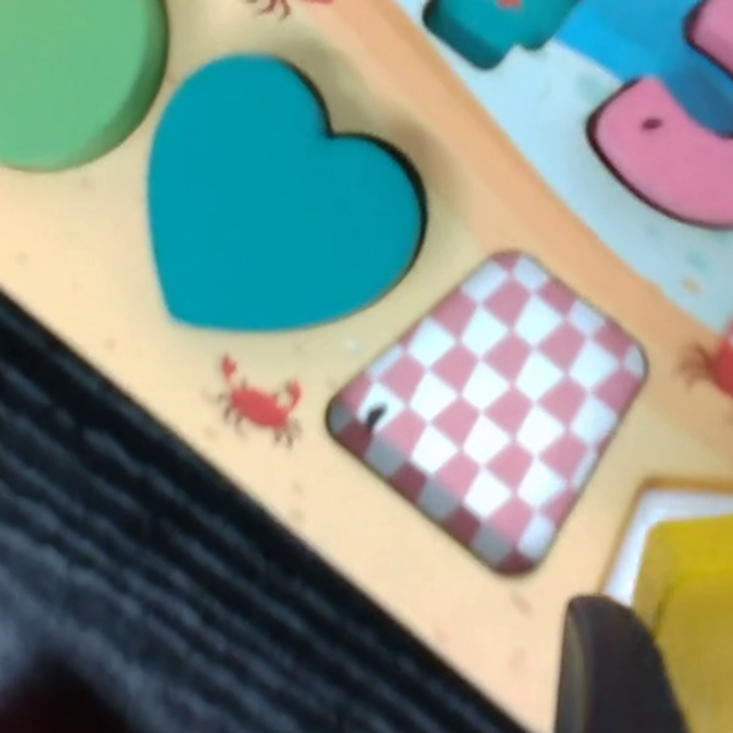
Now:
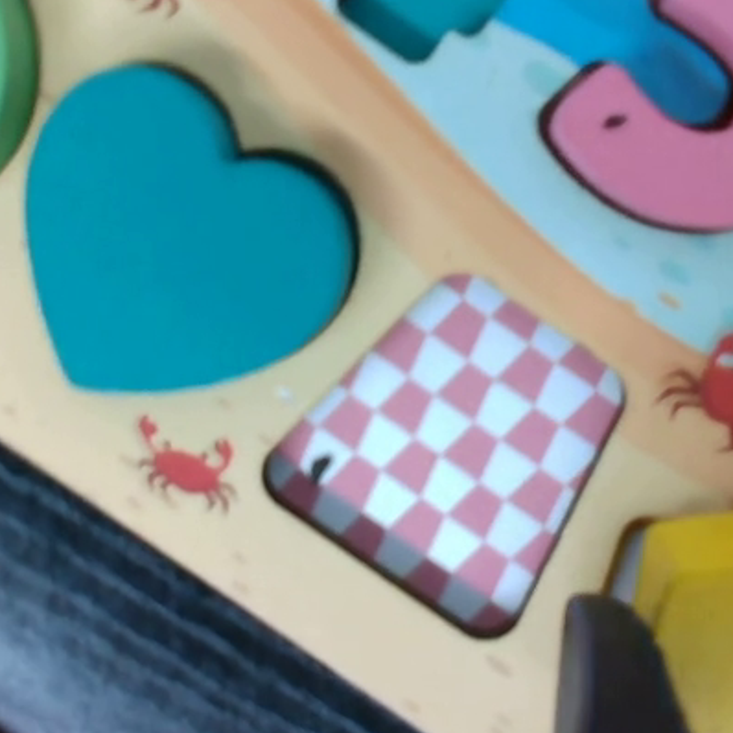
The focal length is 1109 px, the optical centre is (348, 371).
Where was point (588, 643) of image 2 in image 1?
on the gripper
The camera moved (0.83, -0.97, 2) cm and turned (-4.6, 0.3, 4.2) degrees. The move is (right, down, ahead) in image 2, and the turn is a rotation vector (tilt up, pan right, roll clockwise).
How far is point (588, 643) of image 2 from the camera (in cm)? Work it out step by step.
Match in image 1: it moves with the camera, so can't triangulate
Estimated depth ≈ 9.9 cm
